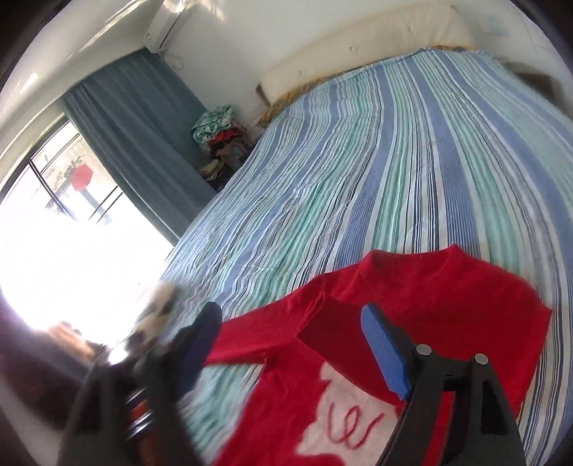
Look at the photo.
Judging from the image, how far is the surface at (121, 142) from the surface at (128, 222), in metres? 0.765
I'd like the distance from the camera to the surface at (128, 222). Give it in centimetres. 170.7
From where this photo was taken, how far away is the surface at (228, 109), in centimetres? 183.5
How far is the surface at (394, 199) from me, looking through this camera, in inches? 15.5
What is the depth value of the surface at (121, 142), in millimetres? 1324
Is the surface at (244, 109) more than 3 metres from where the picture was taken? no
